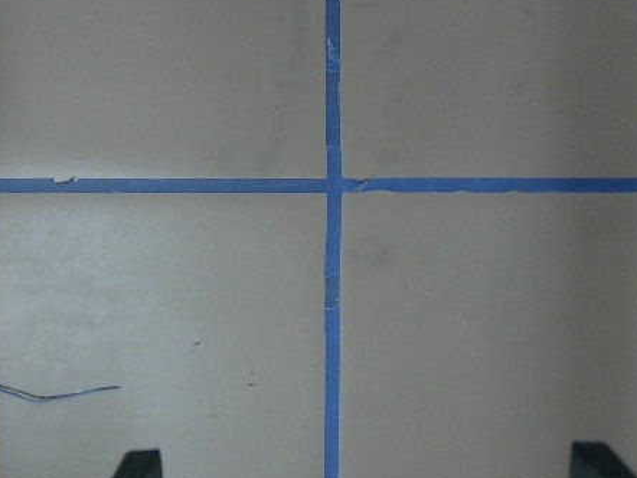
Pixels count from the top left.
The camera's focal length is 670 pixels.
What distance is the spot at 422,300 from the camera at? Use a full sentence.
=> The photo places the spot at 422,300 at a depth of 0.466 meters.
Would you say the spot at 198,218 lies more than 0.9 meters from where the camera is?
=> Nope.
camera to the spot at 557,310 distance pls
Use a full sentence.
=> The camera's distance to the spot at 557,310 comes out to 0.467 meters.
Say how far the spot at 32,411 is from the spot at 415,187. Use a full sentence.
=> From the spot at 32,411 to the spot at 415,187 it is 0.311 meters.
what's the real distance the spot at 525,185 to the spot at 422,300
Use a full sentence.
=> The vector from the spot at 525,185 to the spot at 422,300 has a length of 0.105 meters.
how far apart the spot at 557,310 and the spot at 198,218
Use a full sentence.
=> A straight line from the spot at 557,310 to the spot at 198,218 would be 0.256 meters long.
Compute the depth of the spot at 525,185 in camera coordinates. Use a full sentence.
=> In this image, the depth of the spot at 525,185 is roughly 0.457 meters.
I want to know how far the spot at 32,411 is from the camera. Use a full sentence.
=> The camera sees the spot at 32,411 at a depth of 0.475 meters.
